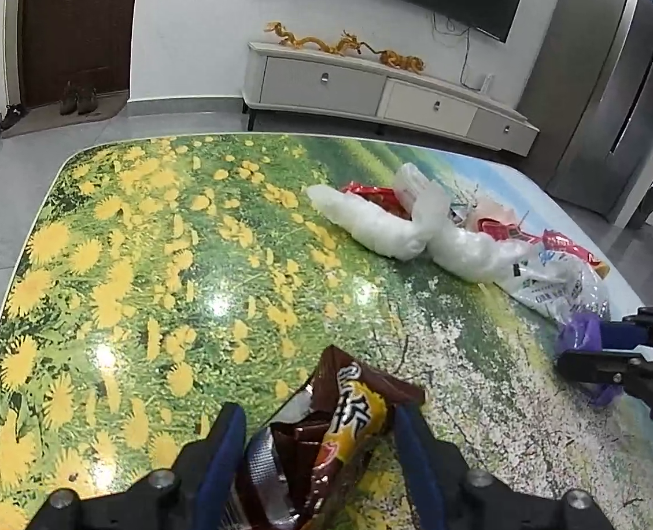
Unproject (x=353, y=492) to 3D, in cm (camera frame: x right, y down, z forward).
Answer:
(1.0, 8.5, 11.3)

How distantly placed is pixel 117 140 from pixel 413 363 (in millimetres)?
1652

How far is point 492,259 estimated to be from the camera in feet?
0.70

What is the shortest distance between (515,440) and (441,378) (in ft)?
0.17

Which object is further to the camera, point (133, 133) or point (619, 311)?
point (133, 133)

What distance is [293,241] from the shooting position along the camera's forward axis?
0.22 m

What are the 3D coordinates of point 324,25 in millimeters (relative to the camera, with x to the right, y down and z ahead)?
(-4, -1261, 1550)

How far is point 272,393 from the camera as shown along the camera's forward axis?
0.458ft

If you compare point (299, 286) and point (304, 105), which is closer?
point (299, 286)

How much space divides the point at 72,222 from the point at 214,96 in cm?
178.8

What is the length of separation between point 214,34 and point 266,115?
1.754 ft

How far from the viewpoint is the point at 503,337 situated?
197 mm

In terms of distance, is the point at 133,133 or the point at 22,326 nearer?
the point at 22,326

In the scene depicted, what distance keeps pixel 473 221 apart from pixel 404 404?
190 millimetres

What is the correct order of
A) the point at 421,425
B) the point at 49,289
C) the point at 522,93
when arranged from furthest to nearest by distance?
the point at 522,93, the point at 49,289, the point at 421,425

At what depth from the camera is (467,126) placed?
1.88m

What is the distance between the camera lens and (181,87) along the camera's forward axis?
1.60m

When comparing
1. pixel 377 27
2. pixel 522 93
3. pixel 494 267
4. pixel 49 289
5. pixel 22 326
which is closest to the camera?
pixel 22 326

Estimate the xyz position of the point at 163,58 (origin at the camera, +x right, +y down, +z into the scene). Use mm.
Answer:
(-800, -1086, 1449)

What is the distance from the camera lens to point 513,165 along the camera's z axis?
2.25 m

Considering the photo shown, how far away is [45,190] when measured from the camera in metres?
0.99

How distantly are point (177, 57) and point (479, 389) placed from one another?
1924 mm

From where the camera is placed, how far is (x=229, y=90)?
5.543 feet
